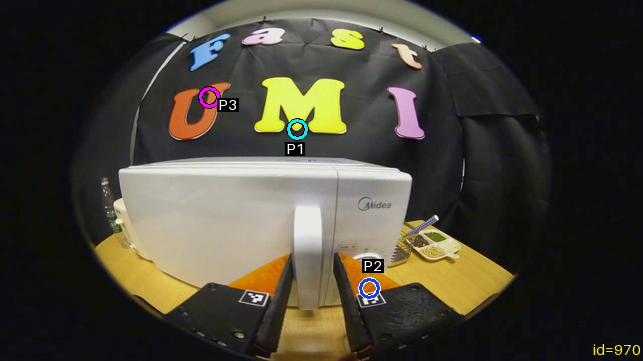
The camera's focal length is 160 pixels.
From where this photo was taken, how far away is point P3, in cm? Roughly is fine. 46 cm.
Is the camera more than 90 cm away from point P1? No.
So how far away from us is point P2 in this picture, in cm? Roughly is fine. 7 cm.
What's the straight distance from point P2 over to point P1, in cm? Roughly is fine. 55 cm.
